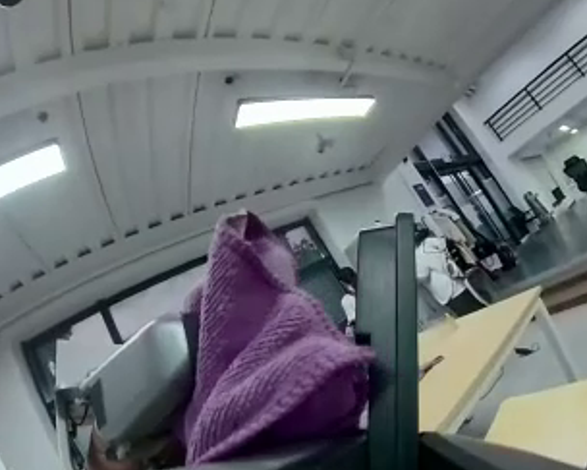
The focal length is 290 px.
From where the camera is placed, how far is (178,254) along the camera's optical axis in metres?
2.822

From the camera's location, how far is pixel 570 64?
13.358 feet

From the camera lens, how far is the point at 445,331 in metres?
1.278

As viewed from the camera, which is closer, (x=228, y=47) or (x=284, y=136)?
(x=228, y=47)

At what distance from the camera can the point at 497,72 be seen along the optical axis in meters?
5.451

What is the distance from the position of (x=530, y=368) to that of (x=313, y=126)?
265.4cm

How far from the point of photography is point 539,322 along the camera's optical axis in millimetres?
871

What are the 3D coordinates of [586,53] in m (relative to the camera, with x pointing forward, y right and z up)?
(3.701, 5.414, 4.197)

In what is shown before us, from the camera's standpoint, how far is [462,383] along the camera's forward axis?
0.647 metres

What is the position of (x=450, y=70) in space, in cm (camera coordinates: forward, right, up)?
(255.3, 144.5, 174.1)

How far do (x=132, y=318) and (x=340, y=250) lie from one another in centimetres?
220.0

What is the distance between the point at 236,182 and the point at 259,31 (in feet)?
4.727

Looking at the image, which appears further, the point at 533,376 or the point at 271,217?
the point at 271,217

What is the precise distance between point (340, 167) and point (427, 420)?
10.690 feet

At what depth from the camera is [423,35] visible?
203.9 cm

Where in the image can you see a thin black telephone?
(389, 441)

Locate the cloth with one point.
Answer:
[259,354]

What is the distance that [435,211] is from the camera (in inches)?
148.72

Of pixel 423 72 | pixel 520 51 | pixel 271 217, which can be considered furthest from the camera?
pixel 520 51
